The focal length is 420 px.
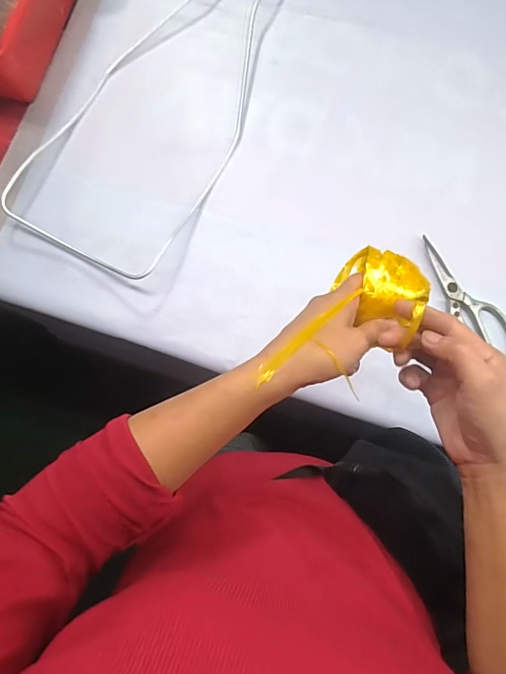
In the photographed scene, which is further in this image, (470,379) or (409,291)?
(409,291)

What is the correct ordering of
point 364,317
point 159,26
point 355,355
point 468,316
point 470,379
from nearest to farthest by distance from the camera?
point 470,379 < point 355,355 < point 364,317 < point 468,316 < point 159,26

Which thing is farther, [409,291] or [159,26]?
[159,26]

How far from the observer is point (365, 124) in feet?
2.100

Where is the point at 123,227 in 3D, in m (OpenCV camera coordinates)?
(-0.184, -0.157, 0.615)

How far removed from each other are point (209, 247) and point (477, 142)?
422 millimetres

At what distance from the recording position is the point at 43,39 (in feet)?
2.116

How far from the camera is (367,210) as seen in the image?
63.5 centimetres

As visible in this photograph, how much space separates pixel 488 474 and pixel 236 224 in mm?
462

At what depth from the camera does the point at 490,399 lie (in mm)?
267

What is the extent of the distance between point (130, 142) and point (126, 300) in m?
0.240

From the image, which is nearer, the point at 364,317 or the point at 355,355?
the point at 355,355

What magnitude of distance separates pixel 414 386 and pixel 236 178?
43.0 cm

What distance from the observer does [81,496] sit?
0.275 metres

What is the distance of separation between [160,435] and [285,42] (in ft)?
2.086

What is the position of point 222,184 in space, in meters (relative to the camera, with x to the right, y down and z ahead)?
(-0.043, -0.223, 0.621)

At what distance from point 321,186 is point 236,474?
1.456 ft

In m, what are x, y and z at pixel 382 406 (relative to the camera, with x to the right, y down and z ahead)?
(0.178, 0.095, 0.573)

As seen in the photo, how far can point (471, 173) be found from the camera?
614 millimetres

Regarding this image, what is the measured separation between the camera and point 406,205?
0.629 m

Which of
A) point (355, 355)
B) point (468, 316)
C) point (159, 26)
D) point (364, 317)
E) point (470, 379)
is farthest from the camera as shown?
point (159, 26)

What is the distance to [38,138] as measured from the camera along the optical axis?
2.104ft

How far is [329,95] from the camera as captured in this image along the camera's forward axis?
0.645 metres
